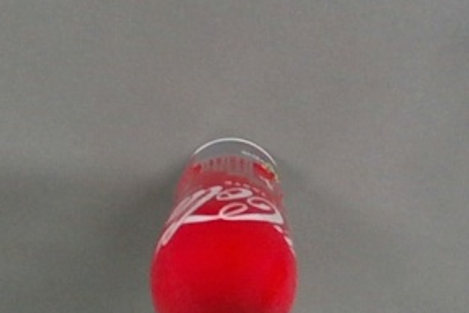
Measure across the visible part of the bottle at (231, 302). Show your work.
Actual span ≈ 4.6 cm
Opposite edges: (153, 302), (292, 302)
Span in the image = 292 - 153 = 139 px
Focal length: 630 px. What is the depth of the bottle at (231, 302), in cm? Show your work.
Depth = focal length * actual span / span in the image = 630 * 4.6 / 139 = 20.8 cm
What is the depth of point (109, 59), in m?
0.309
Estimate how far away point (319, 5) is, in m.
0.304
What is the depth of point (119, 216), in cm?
32.8
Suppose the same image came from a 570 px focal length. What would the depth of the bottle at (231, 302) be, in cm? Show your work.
Depth = focal length * actual span / span in the image = 570 * 4.6 / 139 = 18.9 cm
